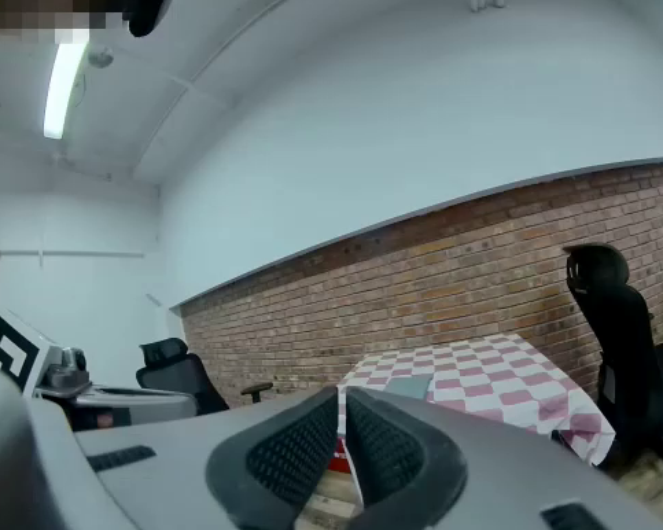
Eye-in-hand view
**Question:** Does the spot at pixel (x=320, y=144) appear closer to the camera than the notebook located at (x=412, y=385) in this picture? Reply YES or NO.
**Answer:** NO.

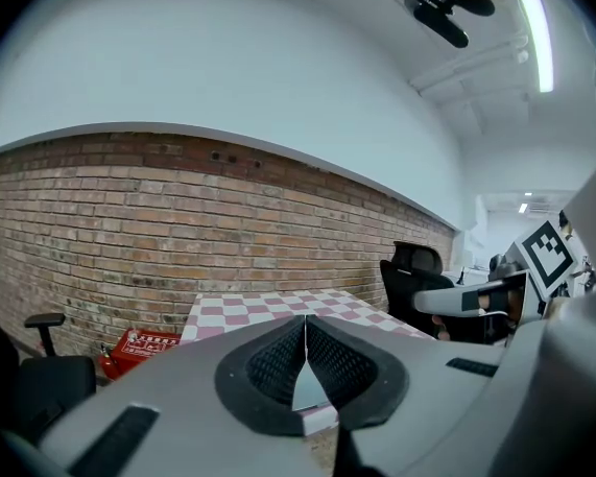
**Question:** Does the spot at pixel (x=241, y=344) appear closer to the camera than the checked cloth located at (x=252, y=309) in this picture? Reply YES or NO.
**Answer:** YES.

